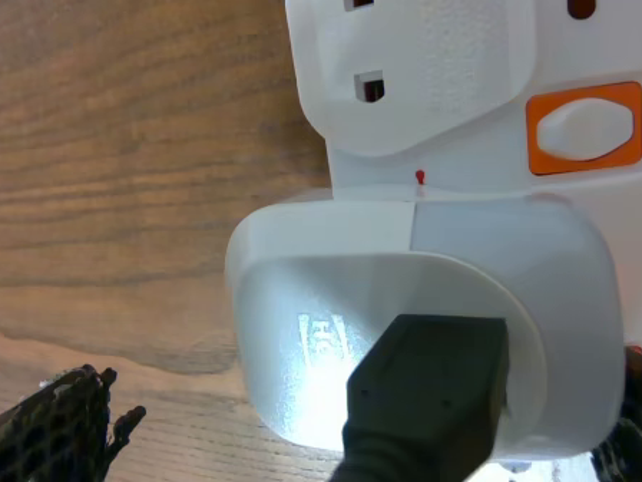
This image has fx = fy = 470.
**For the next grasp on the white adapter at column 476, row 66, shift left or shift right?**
right

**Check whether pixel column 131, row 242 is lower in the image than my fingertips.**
no

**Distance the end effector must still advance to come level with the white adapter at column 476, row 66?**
approx. 20 mm

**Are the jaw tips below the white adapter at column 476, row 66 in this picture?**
yes

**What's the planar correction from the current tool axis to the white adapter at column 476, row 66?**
right by 29 mm, up by 61 mm

